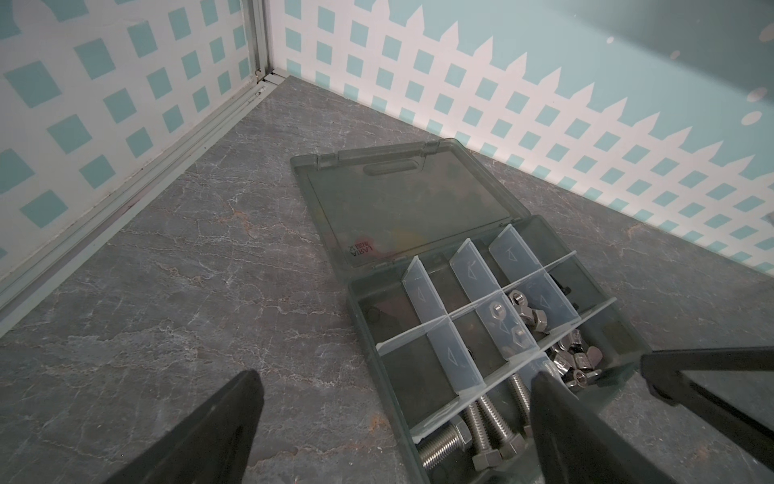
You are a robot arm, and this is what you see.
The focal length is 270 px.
how far in front of the tool tip is the lid at pixel <396, 200>, along the approach
313 millimetres
Where is the lid at pixel <396, 200> left-right relative to the gripper fingers, and how far?
right: 10 millimetres
